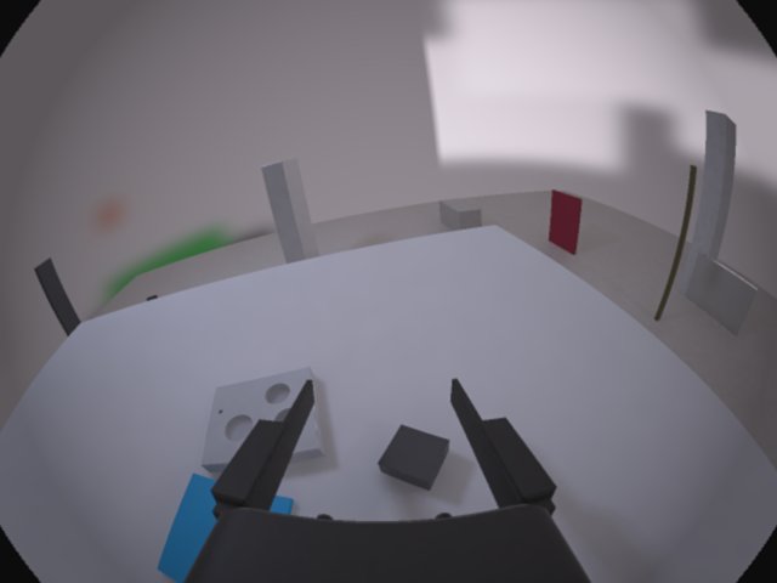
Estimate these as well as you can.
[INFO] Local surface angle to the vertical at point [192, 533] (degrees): 90
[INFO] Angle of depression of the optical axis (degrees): 30
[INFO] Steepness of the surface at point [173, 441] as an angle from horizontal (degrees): 0
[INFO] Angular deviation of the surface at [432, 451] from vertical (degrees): 90
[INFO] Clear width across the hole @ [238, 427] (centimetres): 2.7
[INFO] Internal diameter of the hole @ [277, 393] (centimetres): 2.4
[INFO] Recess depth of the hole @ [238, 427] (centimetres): 0.5
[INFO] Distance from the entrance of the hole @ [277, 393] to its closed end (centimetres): 0.7
